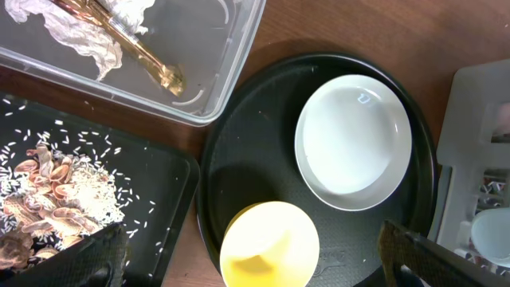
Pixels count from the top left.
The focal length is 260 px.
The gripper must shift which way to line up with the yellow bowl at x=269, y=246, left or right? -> Right
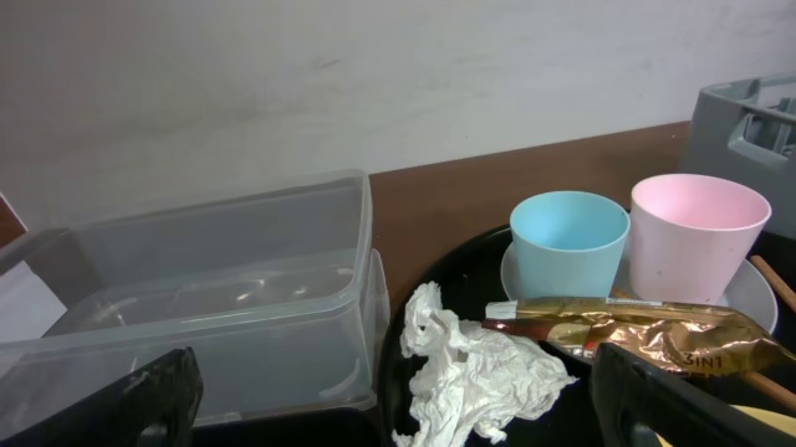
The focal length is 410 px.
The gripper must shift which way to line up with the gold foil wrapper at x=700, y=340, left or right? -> Right
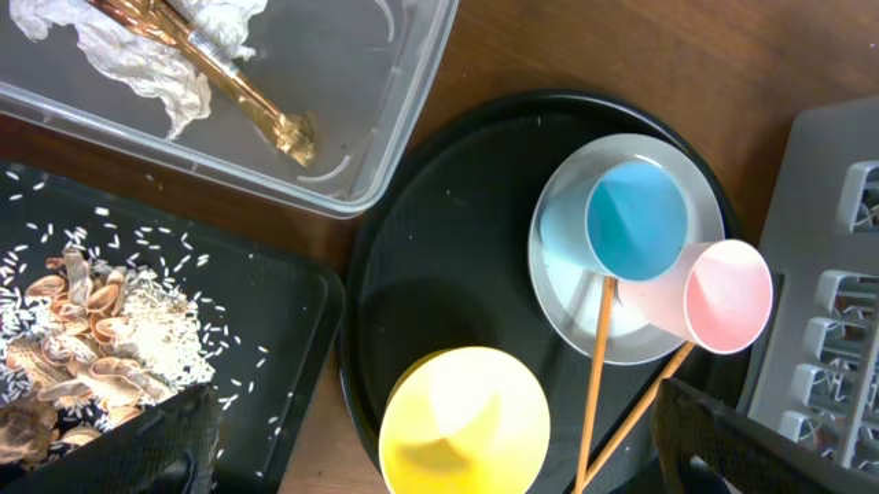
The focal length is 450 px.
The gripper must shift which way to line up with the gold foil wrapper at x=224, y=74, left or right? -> Left
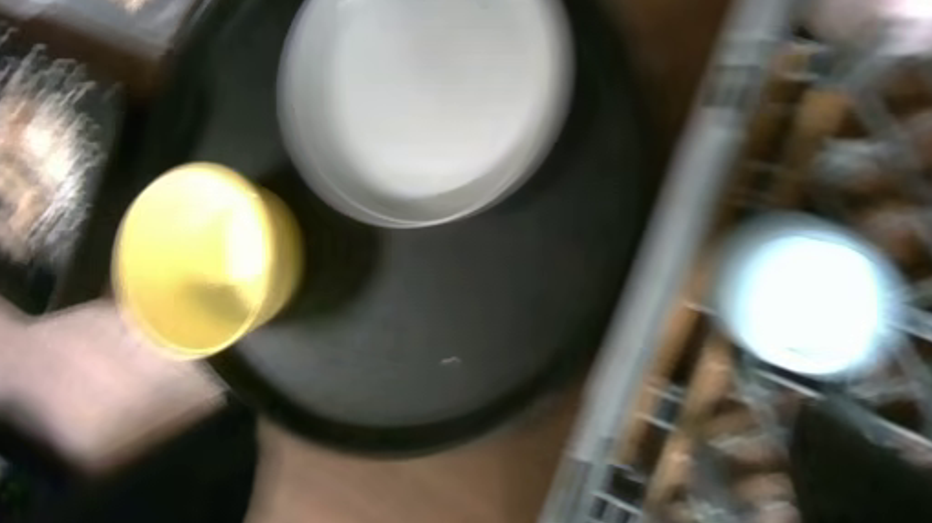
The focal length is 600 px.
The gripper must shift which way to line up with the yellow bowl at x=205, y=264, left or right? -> Left
